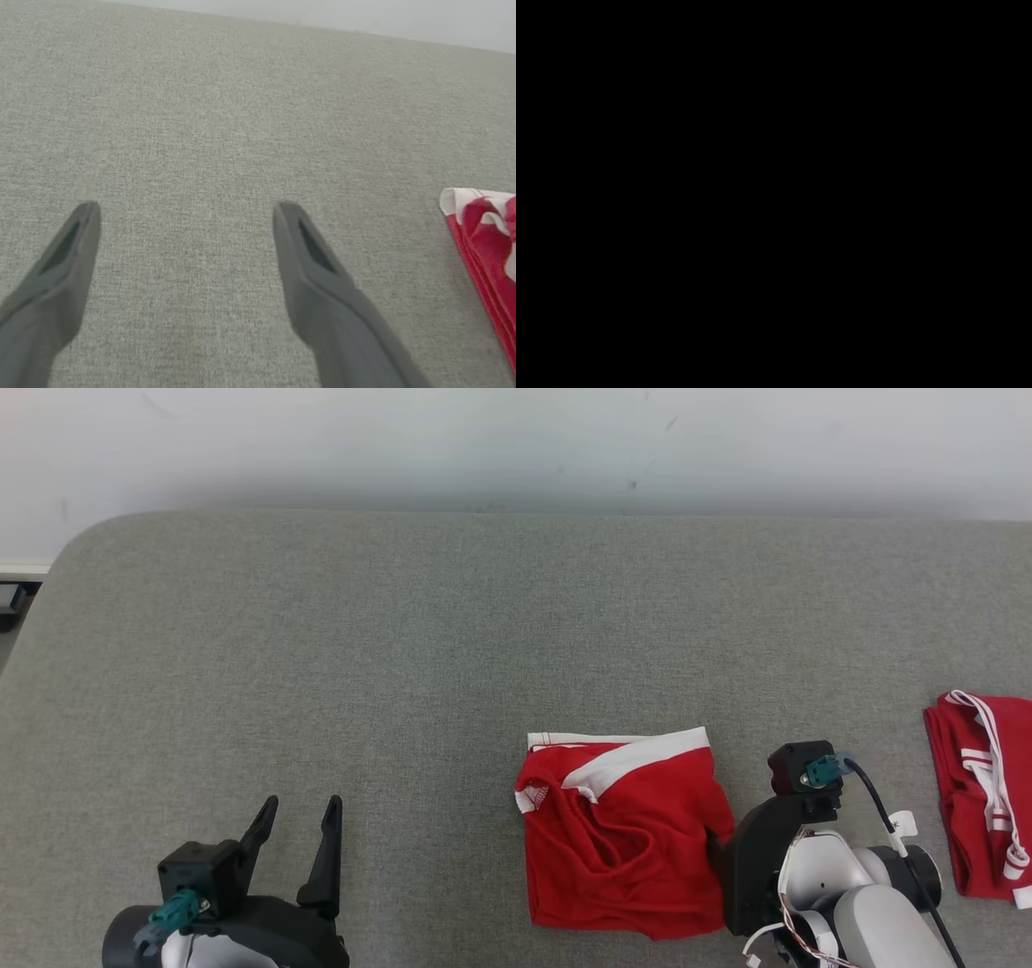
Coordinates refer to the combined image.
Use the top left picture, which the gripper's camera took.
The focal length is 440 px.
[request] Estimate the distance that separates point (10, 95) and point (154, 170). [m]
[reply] approx. 0.104 m
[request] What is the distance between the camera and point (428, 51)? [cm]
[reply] approx. 41.5 cm
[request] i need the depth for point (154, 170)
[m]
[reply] approx. 0.220 m
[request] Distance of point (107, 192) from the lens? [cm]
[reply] approx. 20.4 cm
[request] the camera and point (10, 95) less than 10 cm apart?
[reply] no
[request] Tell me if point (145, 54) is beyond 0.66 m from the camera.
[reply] no
